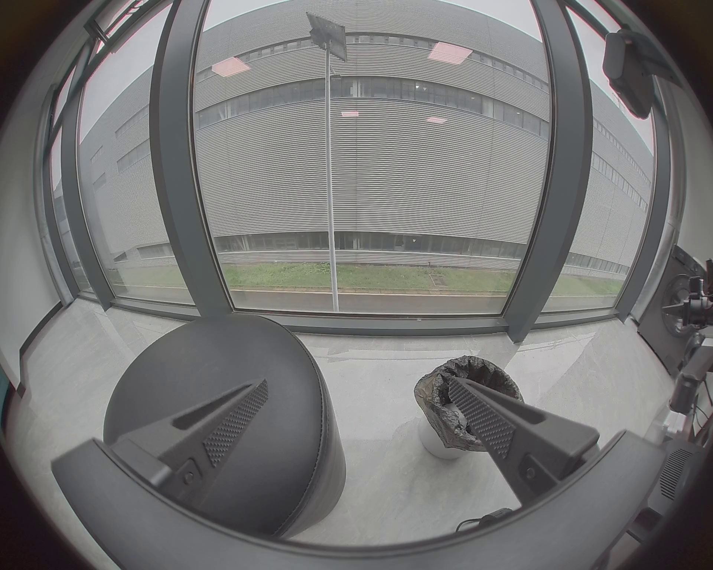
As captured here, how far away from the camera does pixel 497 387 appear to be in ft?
1.294

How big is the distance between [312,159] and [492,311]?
105.3 centimetres

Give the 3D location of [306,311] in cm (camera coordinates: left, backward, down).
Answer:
(23.9, -88.7, 11.6)

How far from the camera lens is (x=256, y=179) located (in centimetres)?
59.0

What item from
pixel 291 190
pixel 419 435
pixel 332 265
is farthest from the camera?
pixel 332 265

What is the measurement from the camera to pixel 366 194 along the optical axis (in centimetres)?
62.3

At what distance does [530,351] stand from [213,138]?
161.7 cm

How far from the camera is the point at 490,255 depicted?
719 millimetres

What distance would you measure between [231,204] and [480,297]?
115.3 centimetres

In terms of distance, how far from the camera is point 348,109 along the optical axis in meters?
0.475

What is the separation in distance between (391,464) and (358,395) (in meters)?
0.240

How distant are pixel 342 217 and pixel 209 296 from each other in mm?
668

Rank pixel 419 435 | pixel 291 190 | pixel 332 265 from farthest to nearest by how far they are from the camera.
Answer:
pixel 332 265
pixel 291 190
pixel 419 435

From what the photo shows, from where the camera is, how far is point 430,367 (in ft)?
2.247

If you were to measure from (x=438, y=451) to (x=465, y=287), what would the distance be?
2.164 feet

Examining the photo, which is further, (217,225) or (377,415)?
(217,225)

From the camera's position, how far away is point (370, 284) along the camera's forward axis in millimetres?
812

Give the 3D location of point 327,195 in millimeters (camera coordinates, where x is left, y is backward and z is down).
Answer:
(103, -627, -316)

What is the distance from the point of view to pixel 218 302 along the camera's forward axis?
77.9 centimetres

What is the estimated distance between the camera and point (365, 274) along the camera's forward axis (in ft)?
2.581

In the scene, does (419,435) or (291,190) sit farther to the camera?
(291,190)

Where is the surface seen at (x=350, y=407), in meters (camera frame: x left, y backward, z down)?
(0.022, -0.558, 0.386)

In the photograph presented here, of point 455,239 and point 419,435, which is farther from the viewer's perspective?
point 455,239
